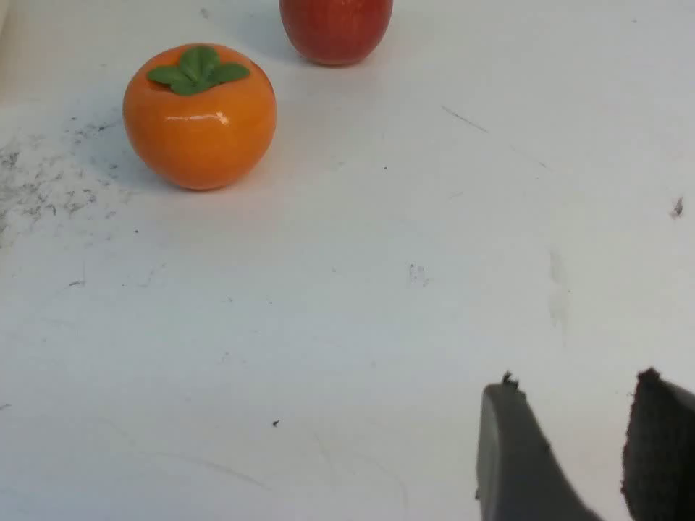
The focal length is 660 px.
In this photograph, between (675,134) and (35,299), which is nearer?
(35,299)

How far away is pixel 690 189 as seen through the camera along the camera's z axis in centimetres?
37.8

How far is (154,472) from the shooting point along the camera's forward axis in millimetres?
241

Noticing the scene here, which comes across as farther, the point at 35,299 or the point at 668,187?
the point at 668,187

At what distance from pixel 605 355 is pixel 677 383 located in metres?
0.029

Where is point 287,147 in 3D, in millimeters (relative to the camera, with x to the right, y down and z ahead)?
(-37, -71, 409)

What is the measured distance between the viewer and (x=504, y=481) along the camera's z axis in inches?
3.34

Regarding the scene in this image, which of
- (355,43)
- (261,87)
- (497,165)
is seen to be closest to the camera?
(261,87)

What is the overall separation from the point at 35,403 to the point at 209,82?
182mm

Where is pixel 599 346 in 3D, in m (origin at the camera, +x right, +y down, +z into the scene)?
(0.109, 0.038, 0.290)

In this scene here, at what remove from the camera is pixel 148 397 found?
0.266 metres

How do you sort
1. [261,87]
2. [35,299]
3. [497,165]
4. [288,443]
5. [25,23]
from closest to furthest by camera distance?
[288,443] → [35,299] → [261,87] → [497,165] → [25,23]

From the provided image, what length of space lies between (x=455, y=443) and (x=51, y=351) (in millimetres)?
176

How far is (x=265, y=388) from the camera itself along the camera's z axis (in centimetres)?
27.0

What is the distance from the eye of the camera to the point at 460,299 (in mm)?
311

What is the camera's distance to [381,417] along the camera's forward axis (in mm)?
261

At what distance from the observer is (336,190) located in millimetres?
376

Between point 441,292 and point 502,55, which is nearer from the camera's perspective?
point 441,292

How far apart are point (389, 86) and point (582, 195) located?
0.541 feet

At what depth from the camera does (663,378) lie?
0.278 m

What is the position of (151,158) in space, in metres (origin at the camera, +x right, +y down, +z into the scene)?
(-0.104, -0.055, 0.347)

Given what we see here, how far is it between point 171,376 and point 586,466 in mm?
167

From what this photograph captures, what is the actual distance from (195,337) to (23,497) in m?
0.092
